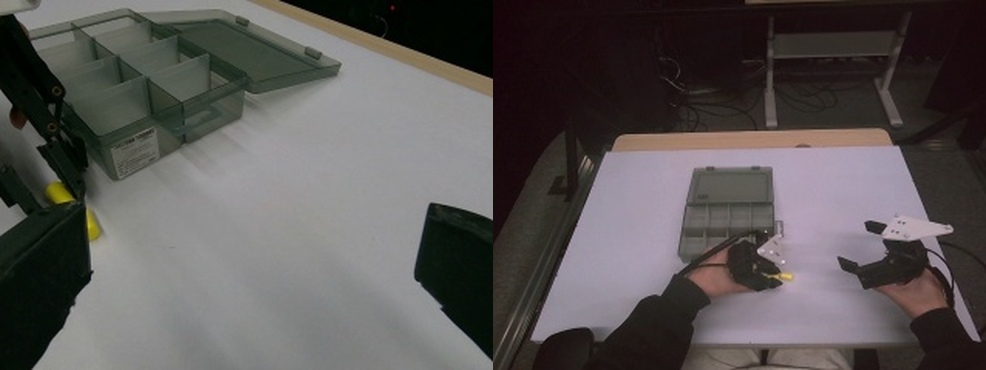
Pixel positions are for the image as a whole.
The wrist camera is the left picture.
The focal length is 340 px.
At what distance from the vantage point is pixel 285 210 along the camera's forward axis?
0.749ft

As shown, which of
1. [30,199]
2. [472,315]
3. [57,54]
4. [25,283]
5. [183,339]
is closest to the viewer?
[25,283]

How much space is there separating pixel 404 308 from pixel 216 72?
0.224 metres

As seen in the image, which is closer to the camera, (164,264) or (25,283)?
(25,283)

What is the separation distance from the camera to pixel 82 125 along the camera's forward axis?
213 mm

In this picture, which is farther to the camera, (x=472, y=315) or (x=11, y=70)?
(x=11, y=70)

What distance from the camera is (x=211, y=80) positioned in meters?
0.297

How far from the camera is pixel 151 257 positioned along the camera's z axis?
195 millimetres

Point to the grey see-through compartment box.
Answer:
[146, 79]

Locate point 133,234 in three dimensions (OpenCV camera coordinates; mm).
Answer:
(-71, 31, 204)

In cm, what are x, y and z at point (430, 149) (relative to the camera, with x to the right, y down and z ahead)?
(14.9, -2.8, 28.5)

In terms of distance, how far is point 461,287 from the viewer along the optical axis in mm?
81

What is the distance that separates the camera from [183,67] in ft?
0.902

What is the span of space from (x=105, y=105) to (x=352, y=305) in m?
0.213

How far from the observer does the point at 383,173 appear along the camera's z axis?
0.856 ft

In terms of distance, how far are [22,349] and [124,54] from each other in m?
0.273

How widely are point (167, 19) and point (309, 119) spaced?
273 millimetres

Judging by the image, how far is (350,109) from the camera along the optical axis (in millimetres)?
322
